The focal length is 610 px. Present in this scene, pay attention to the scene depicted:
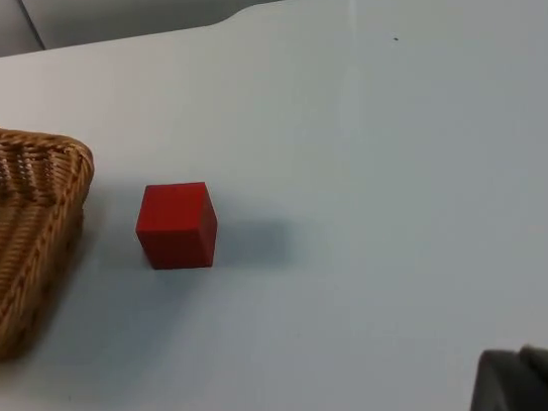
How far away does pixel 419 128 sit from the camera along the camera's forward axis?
0.578 m

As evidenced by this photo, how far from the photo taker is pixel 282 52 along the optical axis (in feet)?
2.275

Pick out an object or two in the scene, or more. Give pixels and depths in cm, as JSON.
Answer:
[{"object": "cube", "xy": [177, 225], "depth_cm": 46.4}]

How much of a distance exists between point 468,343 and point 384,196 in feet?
0.499

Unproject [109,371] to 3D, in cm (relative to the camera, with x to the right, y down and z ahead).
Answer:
(-12.0, 12.1, 45.1)

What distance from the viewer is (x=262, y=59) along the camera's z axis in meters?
0.690

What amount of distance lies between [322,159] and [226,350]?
0.685 feet

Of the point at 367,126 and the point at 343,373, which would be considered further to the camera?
the point at 367,126

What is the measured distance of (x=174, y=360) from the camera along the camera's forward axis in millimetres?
449

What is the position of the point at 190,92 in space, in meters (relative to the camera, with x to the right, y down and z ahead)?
(-0.090, -0.121, 0.667)

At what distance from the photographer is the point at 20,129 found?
66.3cm

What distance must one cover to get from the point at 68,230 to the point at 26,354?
0.324ft

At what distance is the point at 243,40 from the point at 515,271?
0.413 metres

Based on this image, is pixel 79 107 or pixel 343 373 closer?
pixel 343 373

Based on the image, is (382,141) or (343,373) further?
(382,141)

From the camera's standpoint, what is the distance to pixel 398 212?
513 millimetres

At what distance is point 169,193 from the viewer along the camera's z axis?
489 mm

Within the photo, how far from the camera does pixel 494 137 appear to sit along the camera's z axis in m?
0.556
